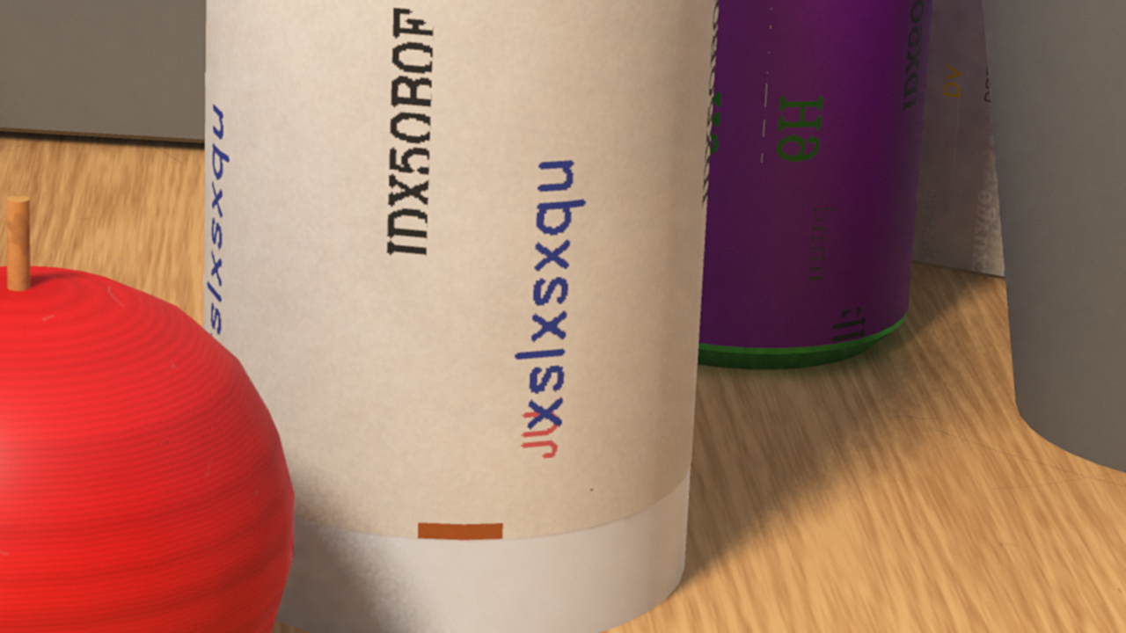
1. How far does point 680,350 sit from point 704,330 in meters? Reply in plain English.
Measured in 3D, the distance from point 704,330 to point 680,350 is 0.091 m.
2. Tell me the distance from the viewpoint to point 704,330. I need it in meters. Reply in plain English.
The camera sees point 704,330 at a depth of 0.517 m.
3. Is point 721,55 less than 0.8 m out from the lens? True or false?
True.
